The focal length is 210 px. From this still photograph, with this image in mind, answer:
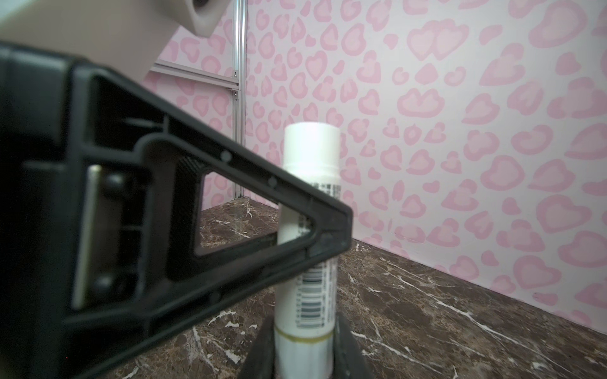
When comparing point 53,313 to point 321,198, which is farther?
point 321,198

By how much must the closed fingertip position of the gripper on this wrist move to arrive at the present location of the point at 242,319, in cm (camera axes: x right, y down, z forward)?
(-9.6, 14.9, 25.6)

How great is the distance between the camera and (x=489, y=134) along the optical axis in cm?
46.7

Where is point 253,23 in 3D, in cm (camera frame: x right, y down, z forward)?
(-16.8, -53.6, 73.1)

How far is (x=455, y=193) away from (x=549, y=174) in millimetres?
158

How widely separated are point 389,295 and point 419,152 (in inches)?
13.14

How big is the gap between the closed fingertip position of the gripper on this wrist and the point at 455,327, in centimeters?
43.2

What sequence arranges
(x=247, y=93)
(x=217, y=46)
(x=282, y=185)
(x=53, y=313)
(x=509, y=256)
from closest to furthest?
(x=53, y=313)
(x=282, y=185)
(x=509, y=256)
(x=217, y=46)
(x=247, y=93)

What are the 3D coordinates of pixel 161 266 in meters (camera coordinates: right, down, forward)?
(-0.040, 0.020, 0.060)

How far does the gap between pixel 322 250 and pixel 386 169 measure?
22.41 inches

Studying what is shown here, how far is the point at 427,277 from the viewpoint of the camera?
502 millimetres

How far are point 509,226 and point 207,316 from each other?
0.644 m

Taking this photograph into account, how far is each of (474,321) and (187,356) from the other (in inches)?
19.19

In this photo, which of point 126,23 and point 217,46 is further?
point 217,46

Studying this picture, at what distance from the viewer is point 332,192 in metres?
0.080

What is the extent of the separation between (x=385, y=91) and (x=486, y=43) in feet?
0.679

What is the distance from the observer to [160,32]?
8.9 centimetres

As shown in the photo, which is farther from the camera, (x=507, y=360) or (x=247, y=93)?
(x=247, y=93)

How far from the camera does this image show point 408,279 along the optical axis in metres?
0.485

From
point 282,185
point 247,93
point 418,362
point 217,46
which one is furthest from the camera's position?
point 247,93

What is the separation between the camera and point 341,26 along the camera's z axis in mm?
590

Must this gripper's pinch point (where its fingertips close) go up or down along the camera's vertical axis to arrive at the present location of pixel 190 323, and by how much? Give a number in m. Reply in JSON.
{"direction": "up", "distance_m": 0.019}

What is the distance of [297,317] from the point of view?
7.5cm

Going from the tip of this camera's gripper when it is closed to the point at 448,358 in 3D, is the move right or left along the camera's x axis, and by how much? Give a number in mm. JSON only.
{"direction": "right", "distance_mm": 226}

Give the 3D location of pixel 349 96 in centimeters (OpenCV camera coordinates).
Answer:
(13.7, -25.3, 61.1)

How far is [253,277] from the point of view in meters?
0.064

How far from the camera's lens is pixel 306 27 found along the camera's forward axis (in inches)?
25.30
